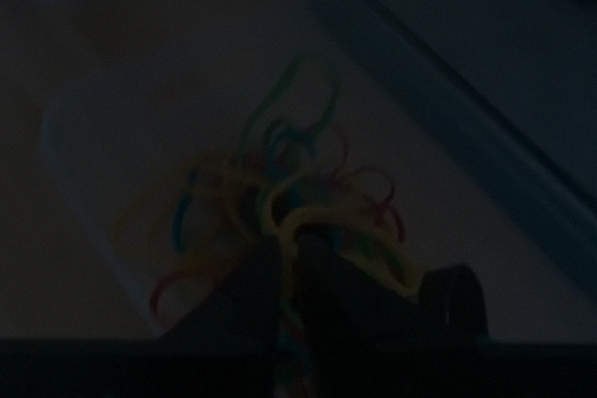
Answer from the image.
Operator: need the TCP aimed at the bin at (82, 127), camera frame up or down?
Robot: up
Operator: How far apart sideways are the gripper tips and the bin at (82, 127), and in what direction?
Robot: 9 centimetres left
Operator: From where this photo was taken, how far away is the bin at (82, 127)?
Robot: approximately 21 centimetres
